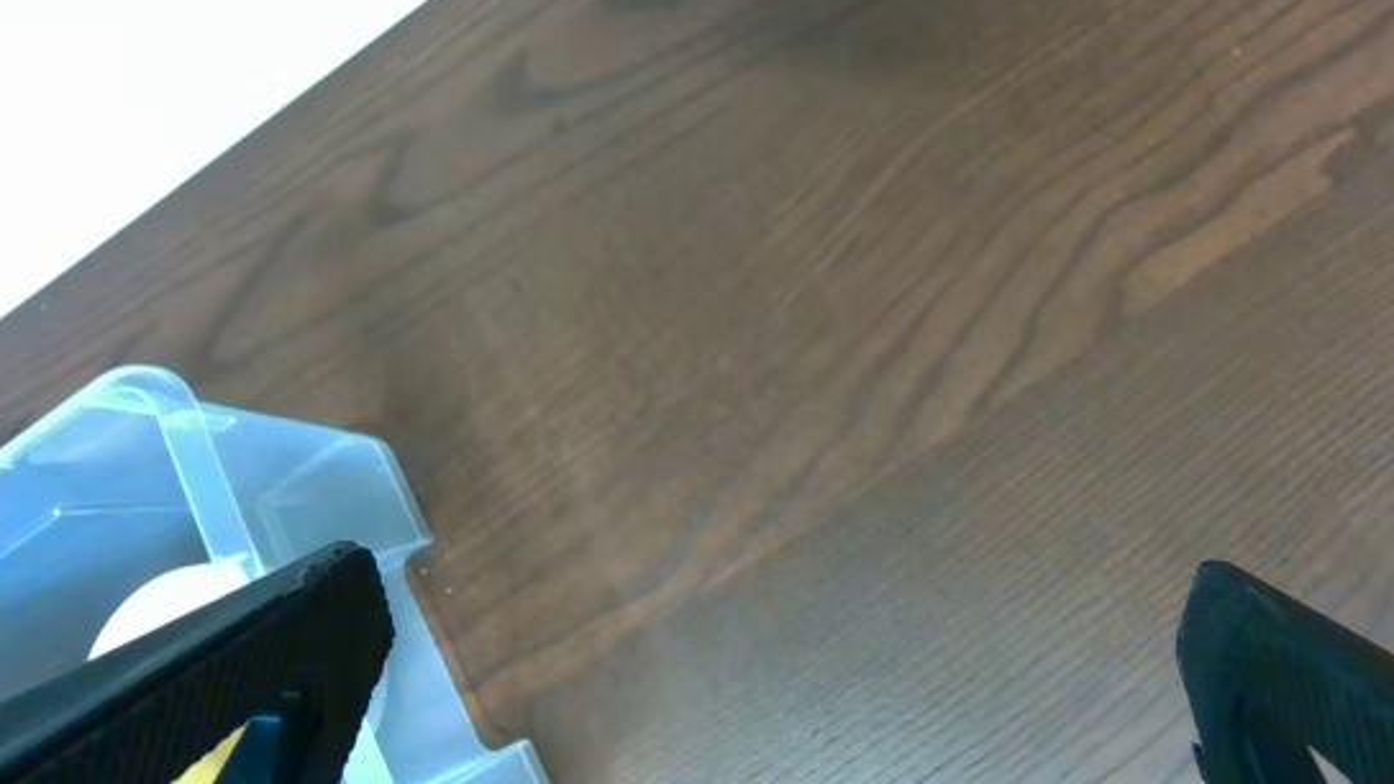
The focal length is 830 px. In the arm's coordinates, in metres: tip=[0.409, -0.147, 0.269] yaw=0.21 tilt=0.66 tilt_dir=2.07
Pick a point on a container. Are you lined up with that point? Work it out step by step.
Container: at (155, 480)
Spot straight below the gripper: (911, 522)
Offset right in the picture ~ -0.321 m
Offset up in the picture ~ 0.014 m
Picture right, in the arm's axes = (cos(yaw), sin(yaw)) = (cos(0.21), sin(0.21)) = (0.978, 0.208)
Picture up, in the arm's axes = (-sin(yaw), cos(yaw)) = (-0.208, 0.978)
Move = offset right * picture right + offset up * picture up = -0.321 * (0.978, 0.208) + 0.014 * (-0.208, 0.978) = (-0.317, -0.053) m
New position = tip + move = (0.409, -0.147) + (-0.317, -0.053) = (0.092, -0.200) m
Length of the move = sqrt((-0.317)**2 + (-0.053)**2) = 0.321 m
Lined up (within 0.02 m)? 0.321 >= 0.02, so no
